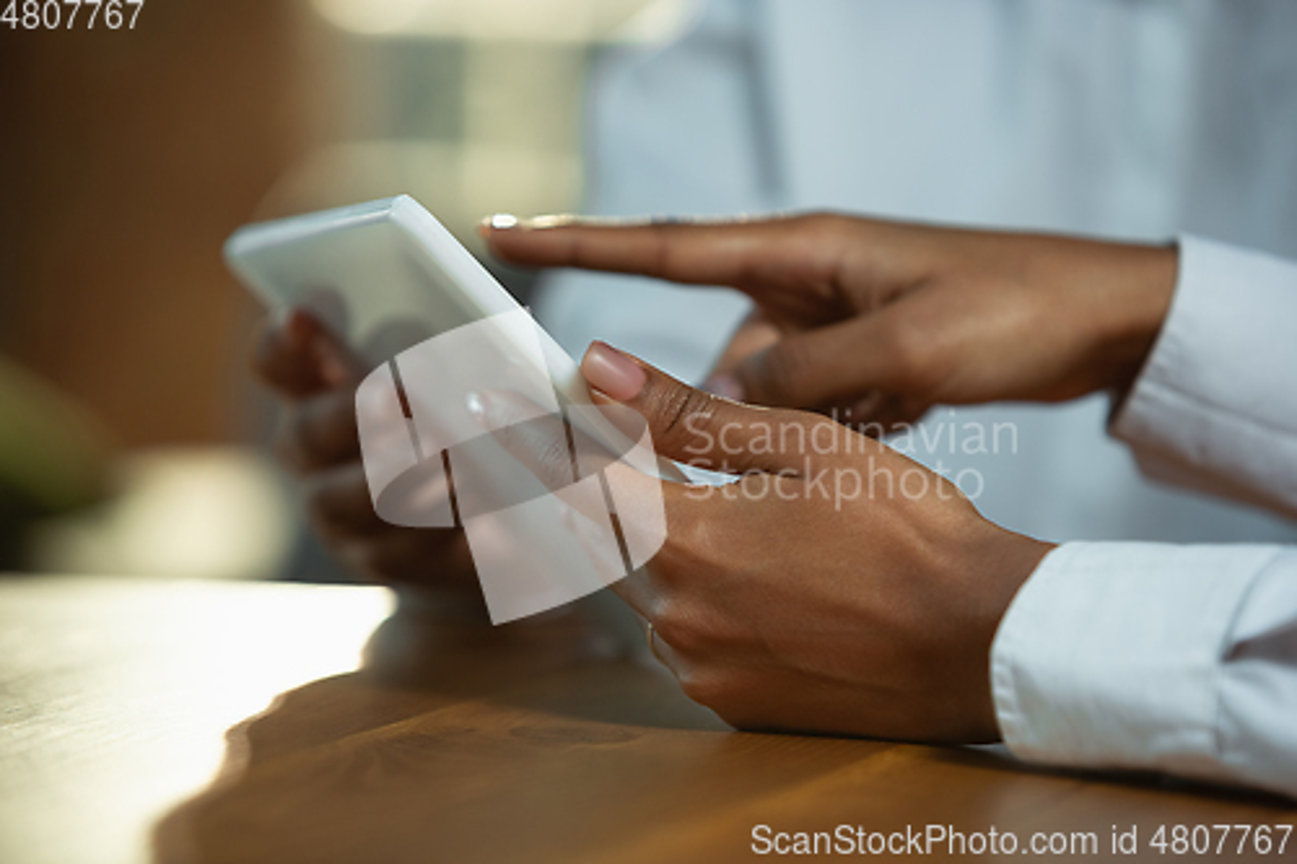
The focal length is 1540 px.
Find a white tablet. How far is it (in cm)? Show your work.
Pixel: (392, 289)
Edges: (247, 227), (683, 476)
Span in pixels = √((683 − 247)² + (476 − 227)²) = 502 px
True span ≈ 13.5 cm
Distance = focal length × true span ÷ span in pixels = 1540 × 13.5 ÷ 502 = 41.4 cm
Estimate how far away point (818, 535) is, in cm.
35.8
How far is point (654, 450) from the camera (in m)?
0.371
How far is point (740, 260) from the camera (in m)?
0.537
